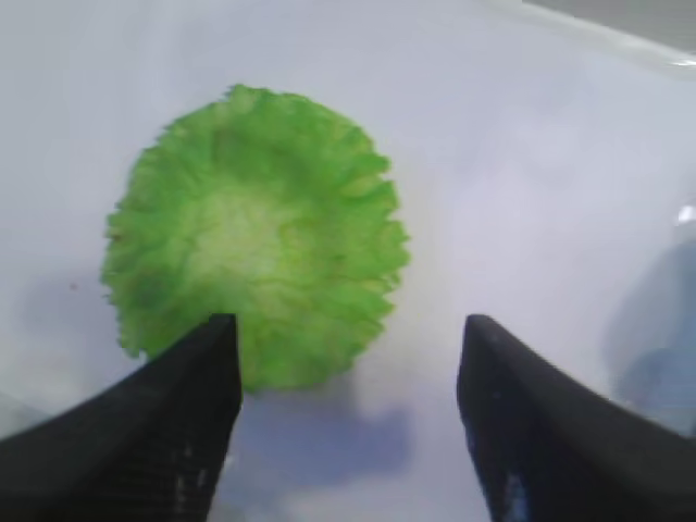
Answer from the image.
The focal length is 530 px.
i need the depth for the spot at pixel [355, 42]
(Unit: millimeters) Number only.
216

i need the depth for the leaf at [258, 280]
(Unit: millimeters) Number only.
200

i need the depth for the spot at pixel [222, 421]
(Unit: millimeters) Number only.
109

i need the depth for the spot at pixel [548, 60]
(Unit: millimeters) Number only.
206

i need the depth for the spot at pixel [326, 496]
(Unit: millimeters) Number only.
218

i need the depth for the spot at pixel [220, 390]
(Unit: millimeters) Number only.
107

